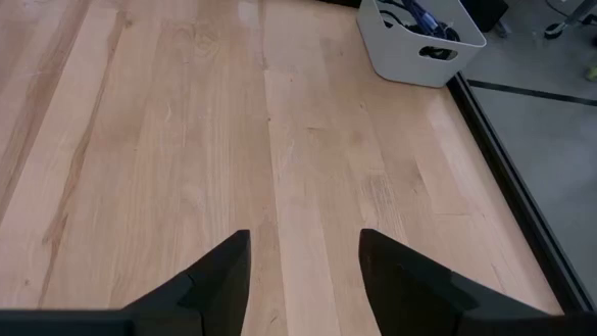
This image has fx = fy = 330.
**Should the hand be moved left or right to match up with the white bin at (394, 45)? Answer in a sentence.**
From the hand's current position, the white bin at (394, 45) is to the right.

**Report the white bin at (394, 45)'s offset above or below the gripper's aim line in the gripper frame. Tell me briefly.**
It's 77 mm up.

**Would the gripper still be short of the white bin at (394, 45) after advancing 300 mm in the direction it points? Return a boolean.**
True

